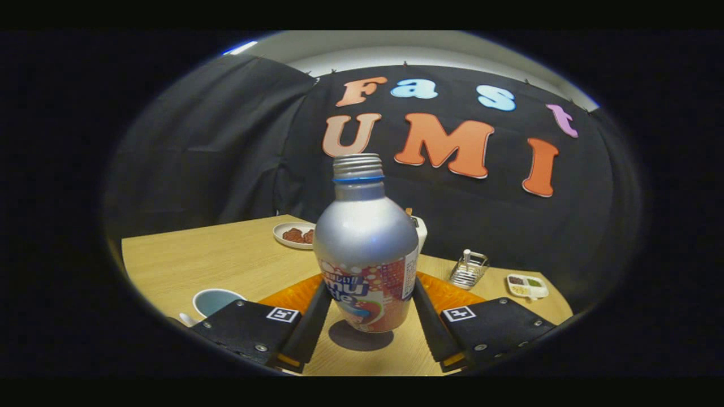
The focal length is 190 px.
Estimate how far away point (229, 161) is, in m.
0.687
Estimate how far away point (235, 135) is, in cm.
65.5
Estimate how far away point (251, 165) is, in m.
0.793
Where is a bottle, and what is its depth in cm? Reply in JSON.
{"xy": [365, 235], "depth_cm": 9.4}
